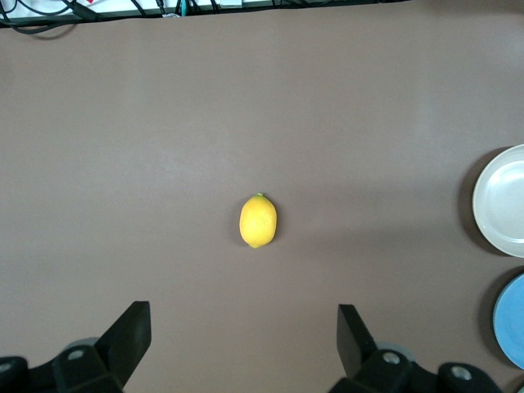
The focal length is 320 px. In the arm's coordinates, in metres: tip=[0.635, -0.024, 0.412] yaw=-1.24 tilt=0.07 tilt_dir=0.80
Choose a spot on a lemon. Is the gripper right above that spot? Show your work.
Lemon: at (257, 225)
Spot straight below the gripper: (265, 232)
Gap right in the image ≈ -0.013 m
Gap up in the image ≈ 0.012 m
Image right, in the arm's axes = (cos(yaw), sin(yaw)) = (cos(-1.24), sin(-1.24)) = (0.325, -0.946)
Image up, in the arm's axes = (-sin(yaw), cos(yaw)) = (0.946, 0.325)
Move = gap right × image right + gap up × image up = -0.013 × (0.325, -0.946) + 0.012 × (0.946, 0.325) = (0.007, 0.016) m
Target = tip + move = (0.635, -0.024) + (0.007, 0.016) = (0.642, -0.008) m
Distance to move = √(0.007² + 0.016²) = 0.017 m
Lined up (within 0.02 m)? 0.017 < 0.02, so yes
